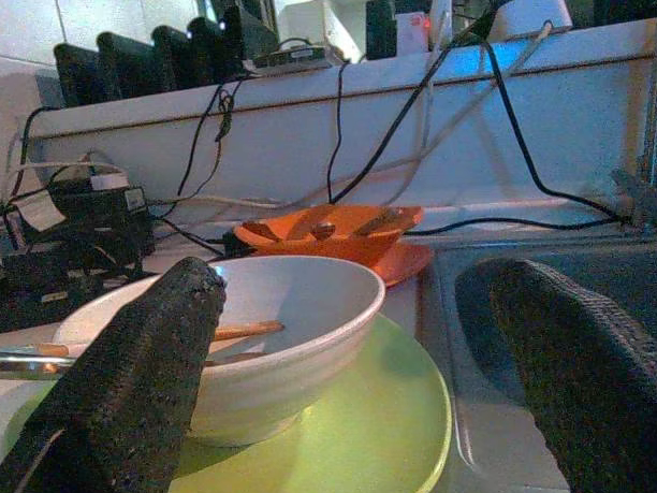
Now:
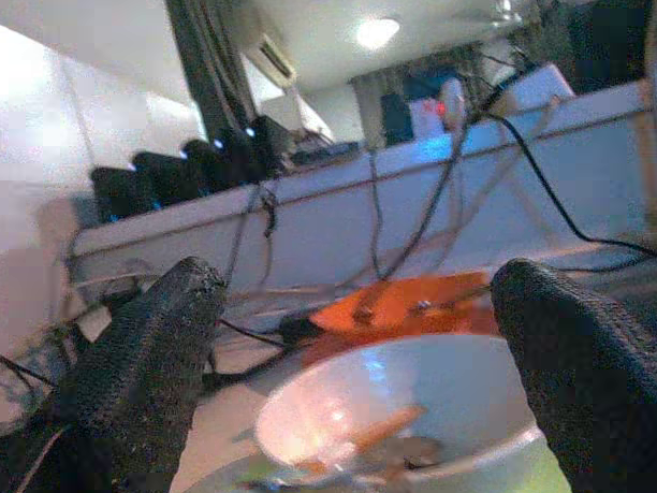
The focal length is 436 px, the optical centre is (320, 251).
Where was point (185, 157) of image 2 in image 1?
[152, 44]
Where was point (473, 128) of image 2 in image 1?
[453, 51]
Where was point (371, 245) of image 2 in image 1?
[327, 166]
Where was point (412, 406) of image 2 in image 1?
[273, 322]
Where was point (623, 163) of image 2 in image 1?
[607, 114]
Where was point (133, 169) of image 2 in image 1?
[97, 51]
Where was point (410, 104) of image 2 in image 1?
[399, 16]
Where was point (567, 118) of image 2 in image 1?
[556, 53]
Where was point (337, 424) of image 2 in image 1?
hidden
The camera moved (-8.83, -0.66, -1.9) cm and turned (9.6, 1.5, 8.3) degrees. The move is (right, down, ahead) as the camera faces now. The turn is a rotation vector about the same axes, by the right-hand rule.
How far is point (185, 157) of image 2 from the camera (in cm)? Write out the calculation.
Same point in image 1: (152, 44)
Lens distortion: small
Without the rotation = (152, 44) rotated by (-9.6, -1.5, -8.3) degrees = (127, 151)
Shift in x = 127 − 185 = -58 px
Pixels from centre = 127 − 320 = -193 px
Depth = (focal length × move right − pixels from centre × move ahead) / shift = (436 × (-8.83) − (-193) × (-1.9)) / (-58) = (-3849.88 − 366.7) / (-58) = -4216.58 / (-58) = 72.7 cm
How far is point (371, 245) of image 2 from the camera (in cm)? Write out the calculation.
Same point in image 1: (327, 166)
Lens distortion: small
Without the rotation = (327, 166) rotated by (-9.6, -1.5, -8.3) degrees = (309, 241)
Shift in x = 309 − 371 = -62 px
Pixels from centre = 309 − 320 = -11 px
Depth = (focal length × move right − pixels from centre × move ahead) / shift = (436 × (-8.83) − (-11) × (-1.9)) / (-62) = (-3849.88 − 20.9) / (-62) = -3870.78 / (-62) = 62.4 cm
